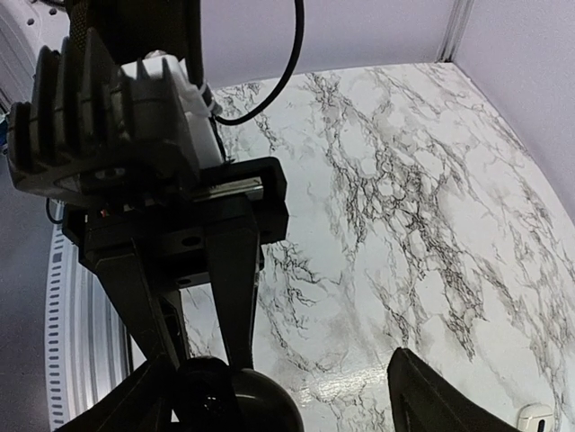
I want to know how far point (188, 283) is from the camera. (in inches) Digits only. 6
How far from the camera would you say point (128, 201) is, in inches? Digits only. 3
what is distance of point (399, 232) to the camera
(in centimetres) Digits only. 38
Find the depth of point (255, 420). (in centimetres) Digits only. 8
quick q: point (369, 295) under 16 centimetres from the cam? nope
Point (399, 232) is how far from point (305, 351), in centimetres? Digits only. 19
